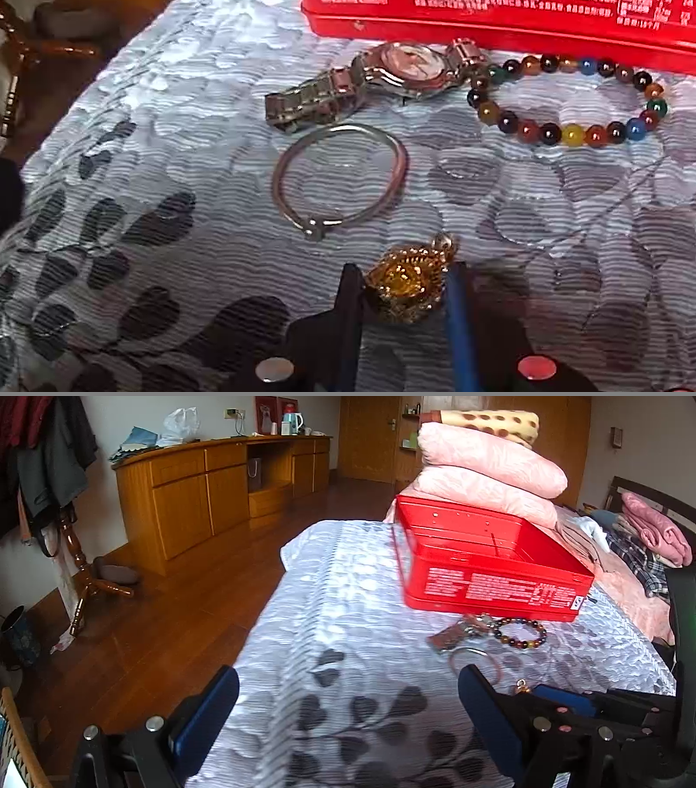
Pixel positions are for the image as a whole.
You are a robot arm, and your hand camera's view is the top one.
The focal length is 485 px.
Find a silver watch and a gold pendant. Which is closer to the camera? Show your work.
Silver watch: at (372, 81), depth ≈ 17.4 cm
Gold pendant: at (408, 283), depth ≈ 12.6 cm
Comparison: 12.6 < 17.4
Closer: gold pendant
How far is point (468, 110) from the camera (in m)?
0.176
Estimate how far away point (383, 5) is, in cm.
19.9
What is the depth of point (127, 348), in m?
0.126
